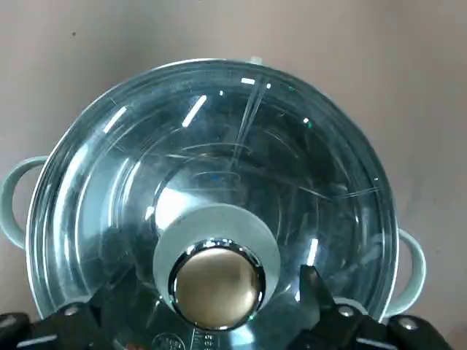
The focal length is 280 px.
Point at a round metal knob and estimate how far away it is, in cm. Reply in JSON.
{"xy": [217, 284], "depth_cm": 12.6}
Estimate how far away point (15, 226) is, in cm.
19.3
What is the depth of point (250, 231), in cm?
14.1
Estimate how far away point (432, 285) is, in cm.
33.7
